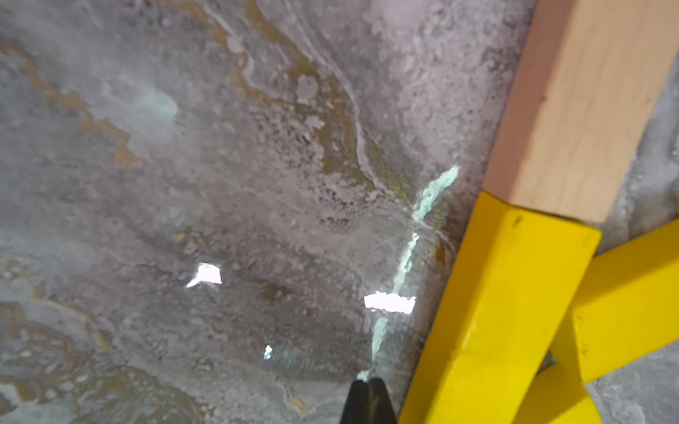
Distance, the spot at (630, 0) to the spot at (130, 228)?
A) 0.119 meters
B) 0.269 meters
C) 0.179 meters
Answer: A
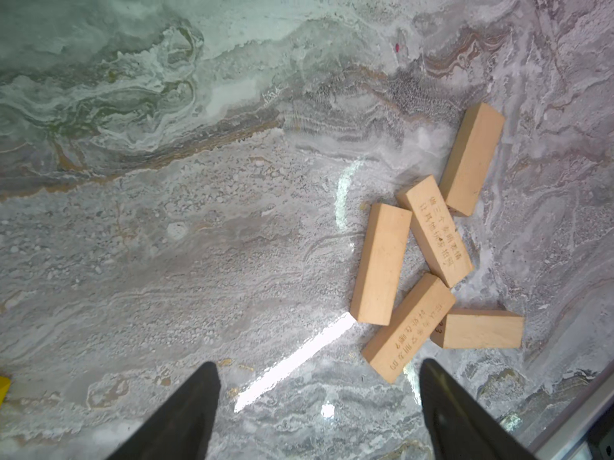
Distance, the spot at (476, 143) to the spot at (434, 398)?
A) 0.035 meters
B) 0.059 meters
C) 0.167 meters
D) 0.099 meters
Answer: C
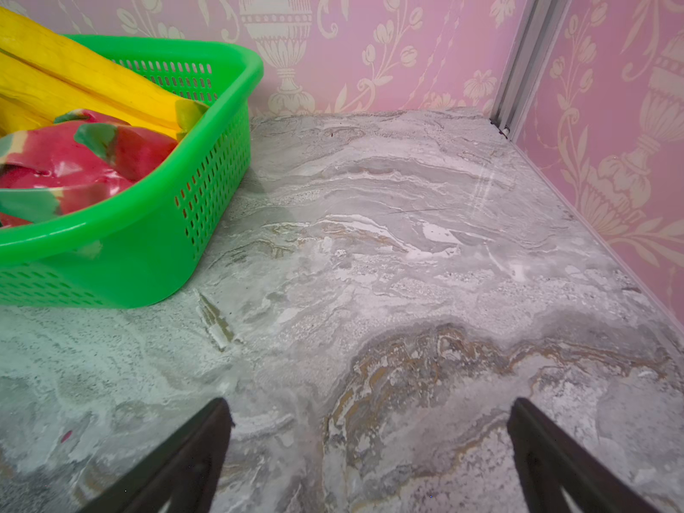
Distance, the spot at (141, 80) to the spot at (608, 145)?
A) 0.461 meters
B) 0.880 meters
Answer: A
